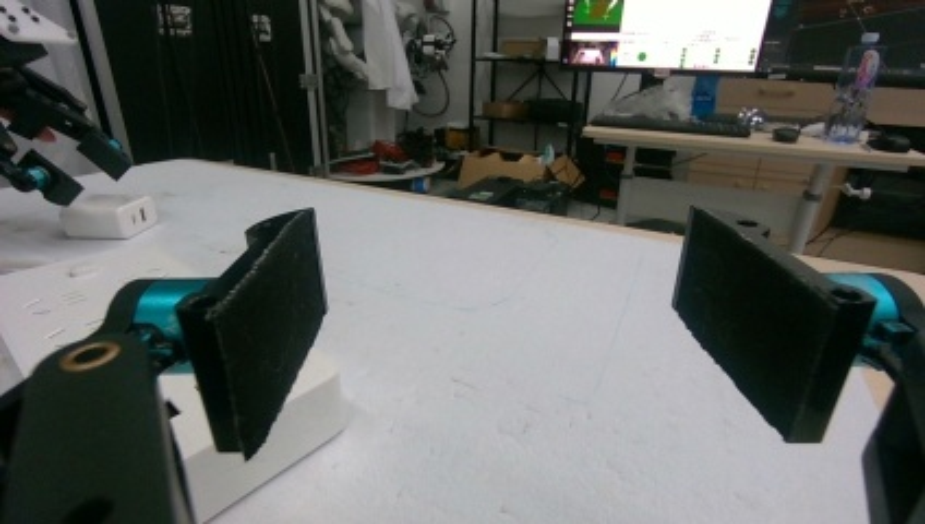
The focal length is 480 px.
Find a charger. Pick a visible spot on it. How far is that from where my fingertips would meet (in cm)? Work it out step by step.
Where the fingertips would meet: pixel (499, 288), depth ≈ 11.2 cm
Charger: pixel (105, 217), depth ≈ 38.6 cm
Forward = object depth - fingertip depth = 38.6 - 11.2 = 27.4 cm
Right of the fingertips ≈ -30.2 cm
Down from the fingertips ≈ -4.2 cm
Distance = sqrt(forward^2 + right^2 + down^2) = sqrt(27.4^2 + (-30.2)^2 + (-4.2)^2) = 41.0 cm
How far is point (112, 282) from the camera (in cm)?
25.7
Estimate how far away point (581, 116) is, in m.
2.964
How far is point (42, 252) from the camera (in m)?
0.371
